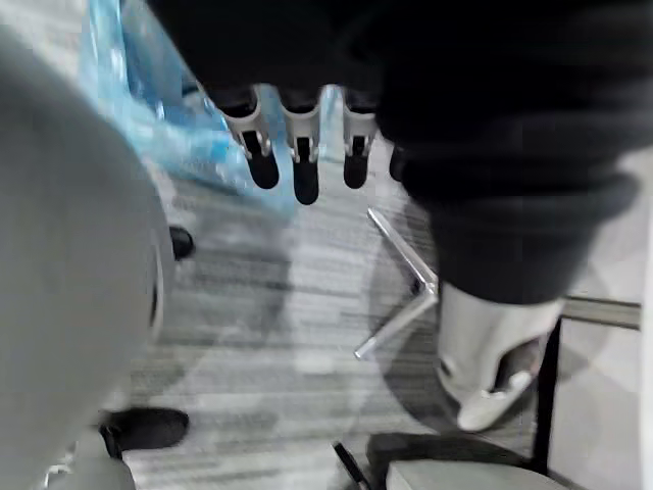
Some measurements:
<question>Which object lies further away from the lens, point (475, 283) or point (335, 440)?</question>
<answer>Point (335, 440)</answer>
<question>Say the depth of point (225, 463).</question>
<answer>Roughly 21.8 inches</answer>
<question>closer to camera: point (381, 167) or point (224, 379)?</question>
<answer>Point (224, 379)</answer>
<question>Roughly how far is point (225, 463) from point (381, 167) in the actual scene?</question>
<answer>Roughly 25.8 inches</answer>
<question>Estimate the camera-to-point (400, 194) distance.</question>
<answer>Roughly 28.1 inches</answer>
